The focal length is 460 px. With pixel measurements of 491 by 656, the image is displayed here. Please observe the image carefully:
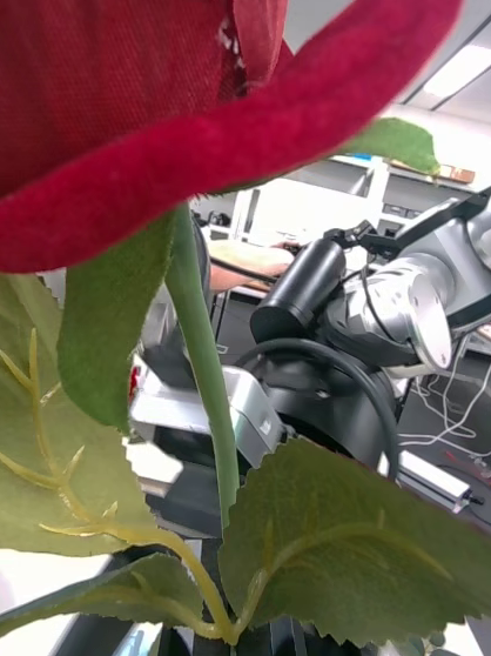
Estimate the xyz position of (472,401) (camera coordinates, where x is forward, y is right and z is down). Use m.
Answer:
(3.644, 1.786, 0.578)

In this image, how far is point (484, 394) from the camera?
3966mm

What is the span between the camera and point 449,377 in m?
4.303

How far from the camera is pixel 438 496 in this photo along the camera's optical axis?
2.282 m

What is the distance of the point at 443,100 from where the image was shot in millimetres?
4584

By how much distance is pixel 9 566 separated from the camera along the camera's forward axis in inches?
19.21

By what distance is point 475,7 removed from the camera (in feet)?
10.138

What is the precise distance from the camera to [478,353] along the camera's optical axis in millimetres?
5534

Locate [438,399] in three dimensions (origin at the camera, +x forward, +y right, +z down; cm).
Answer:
(390.1, 162.4, 59.9)

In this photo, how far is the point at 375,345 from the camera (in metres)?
0.252

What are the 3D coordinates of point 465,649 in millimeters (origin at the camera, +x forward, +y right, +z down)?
(530, 251, 368)

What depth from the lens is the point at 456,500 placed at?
2255mm
